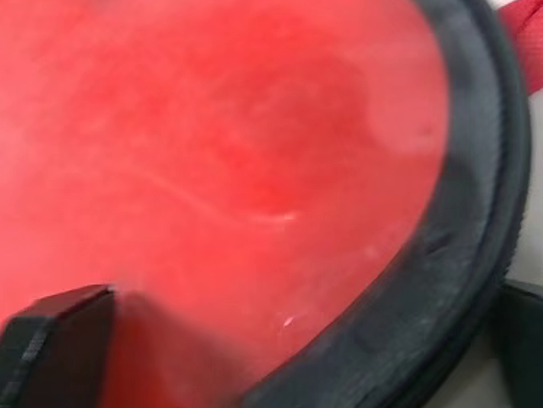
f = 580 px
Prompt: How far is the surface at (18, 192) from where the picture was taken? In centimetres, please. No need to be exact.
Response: 13 centimetres

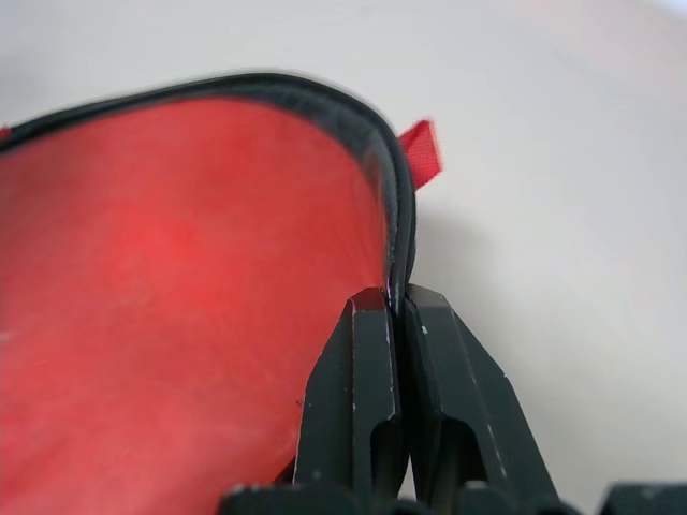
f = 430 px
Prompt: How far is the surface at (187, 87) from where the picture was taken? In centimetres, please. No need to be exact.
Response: 18 centimetres

